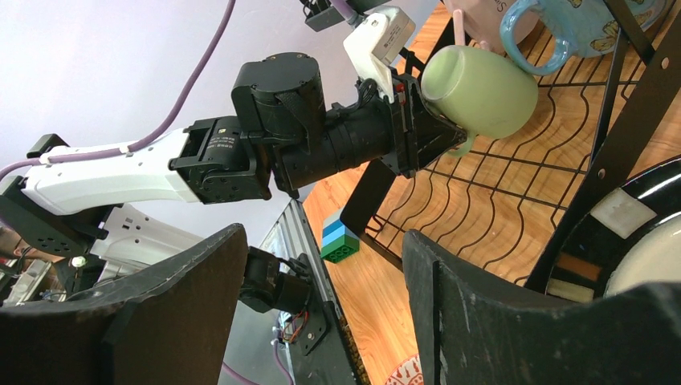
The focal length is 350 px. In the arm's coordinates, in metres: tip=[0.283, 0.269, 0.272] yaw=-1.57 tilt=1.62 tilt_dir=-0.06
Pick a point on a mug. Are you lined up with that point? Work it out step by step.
Mug: at (480, 89)
Spot straight below the gripper: (582, 359)
Error right in the picture ≈ 0.053 m, after correcting for the viewing angle (in raw pixels, the point is left of the landing spot)
Error up in the picture ≈ 0.210 m
Picture right, in the arm's axes = (cos(yaw), sin(yaw)) = (cos(-1.57), sin(-1.57)) = (0.001, -1.000)
Picture up, in the arm's axes = (-sin(yaw), cos(yaw)) = (1.000, 0.001)
Move = error right × picture right + error up × picture up = 0.053 × (0.001, -1.000) + 0.210 × (1.000, 0.001) = (0.210, -0.053) m
Goal = tip + move = (0.283, 0.269) + (0.210, -0.053) = (0.493, 0.216) m
Length of the move = √(0.210² + (-0.053)²) = 0.217 m
Lined up (within 0.02 m)? 0.217 ≥ 0.02, so no
